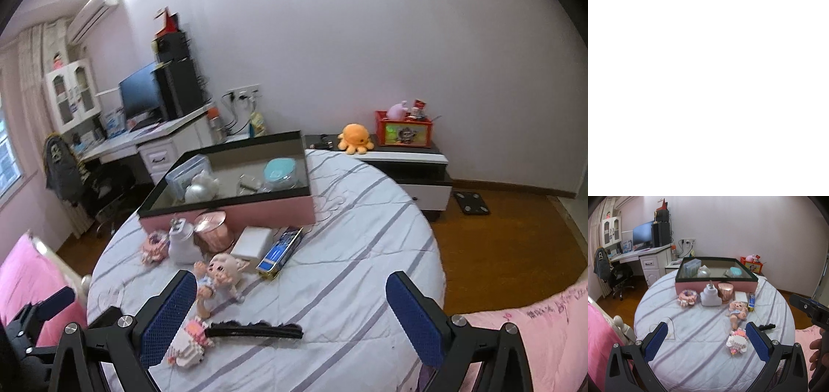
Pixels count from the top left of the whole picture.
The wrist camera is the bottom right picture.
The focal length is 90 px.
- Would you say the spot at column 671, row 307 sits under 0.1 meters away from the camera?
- No
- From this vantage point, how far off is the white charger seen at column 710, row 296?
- 0.246 meters
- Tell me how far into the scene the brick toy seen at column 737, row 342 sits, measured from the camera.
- 0.153 meters
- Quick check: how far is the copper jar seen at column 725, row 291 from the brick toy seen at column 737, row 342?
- 0.141 meters
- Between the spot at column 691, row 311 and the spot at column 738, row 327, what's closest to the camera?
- The spot at column 738, row 327
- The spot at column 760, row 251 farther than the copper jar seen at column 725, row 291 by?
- 1.032 meters
